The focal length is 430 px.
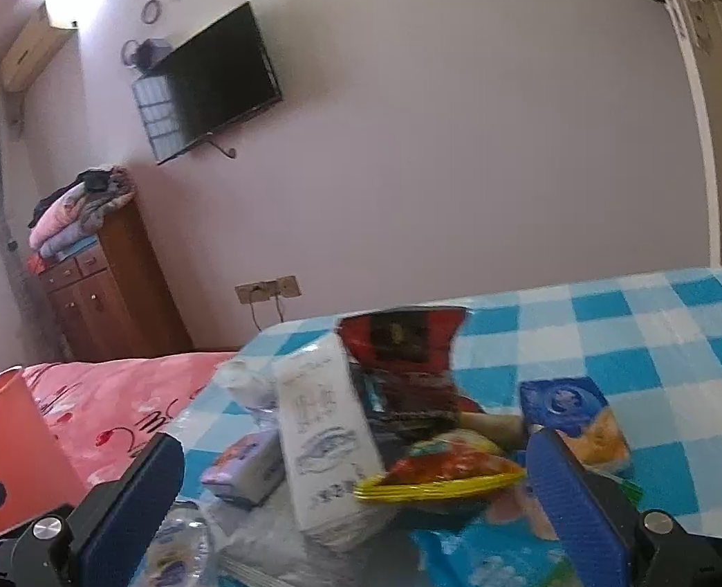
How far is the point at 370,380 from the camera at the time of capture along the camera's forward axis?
10.60 inches

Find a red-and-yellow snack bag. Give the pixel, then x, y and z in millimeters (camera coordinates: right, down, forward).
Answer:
[441,470], at (37, 81, 183)

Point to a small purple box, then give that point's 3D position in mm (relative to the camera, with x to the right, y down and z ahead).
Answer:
(245, 468), at (-73, 109, 244)

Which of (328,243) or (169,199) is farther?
(169,199)

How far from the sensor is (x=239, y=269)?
1.896 m

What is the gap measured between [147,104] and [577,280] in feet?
6.195

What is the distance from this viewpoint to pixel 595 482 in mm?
78

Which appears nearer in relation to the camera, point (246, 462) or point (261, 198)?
point (246, 462)

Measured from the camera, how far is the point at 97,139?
192.2cm

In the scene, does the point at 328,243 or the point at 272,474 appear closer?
the point at 272,474

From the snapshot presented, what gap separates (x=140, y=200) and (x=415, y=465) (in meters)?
2.205

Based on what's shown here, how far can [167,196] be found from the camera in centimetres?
188.7

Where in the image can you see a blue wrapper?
[494,579]

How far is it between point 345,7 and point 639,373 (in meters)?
1.453

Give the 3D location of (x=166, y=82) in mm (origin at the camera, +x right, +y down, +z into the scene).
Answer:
(-819, -907, 1513)

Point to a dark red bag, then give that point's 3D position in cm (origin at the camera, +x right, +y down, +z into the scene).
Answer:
(400, 346), at (2.3, 3.1, 24.6)

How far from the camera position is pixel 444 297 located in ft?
5.145

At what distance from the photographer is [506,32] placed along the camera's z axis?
3.589ft

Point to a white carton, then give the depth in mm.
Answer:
[325, 447], 223 mm

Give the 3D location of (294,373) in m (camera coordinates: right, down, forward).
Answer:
(-0.045, 0.053, 0.279)

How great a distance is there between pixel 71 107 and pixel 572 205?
260.7 centimetres

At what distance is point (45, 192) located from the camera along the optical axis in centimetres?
230.2
